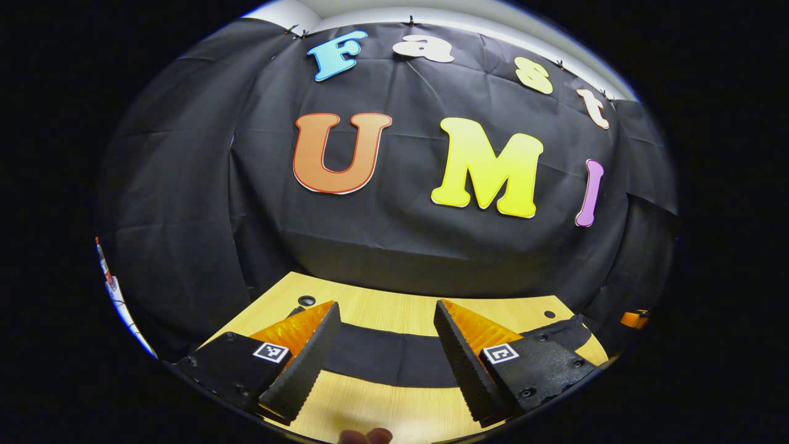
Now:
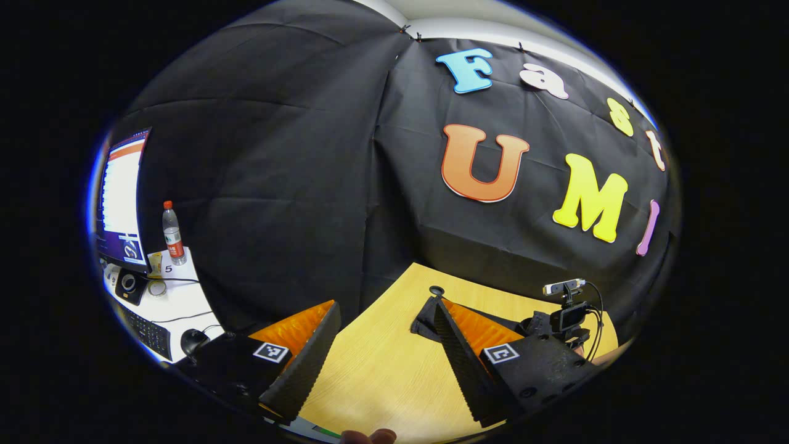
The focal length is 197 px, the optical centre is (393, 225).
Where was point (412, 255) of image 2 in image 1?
[291, 264]
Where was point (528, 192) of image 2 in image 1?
[394, 173]
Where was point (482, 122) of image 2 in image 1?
[338, 105]
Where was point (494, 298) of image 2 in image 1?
[382, 301]
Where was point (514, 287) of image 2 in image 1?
[405, 287]
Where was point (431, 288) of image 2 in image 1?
[301, 299]
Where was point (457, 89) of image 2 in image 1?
[318, 77]
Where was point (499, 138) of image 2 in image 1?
[355, 118]
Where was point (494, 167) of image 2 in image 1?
[349, 151]
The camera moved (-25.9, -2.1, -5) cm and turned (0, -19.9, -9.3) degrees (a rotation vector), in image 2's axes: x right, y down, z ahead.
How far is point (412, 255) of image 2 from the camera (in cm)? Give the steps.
Same point in image 1: (291, 264)
Lens distortion: too large to triangulate
Depth ≈ 84.0 cm
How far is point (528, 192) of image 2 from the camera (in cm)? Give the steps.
Same point in image 1: (394, 173)
Lens distortion: too large to triangulate
Depth ≈ 56.2 cm
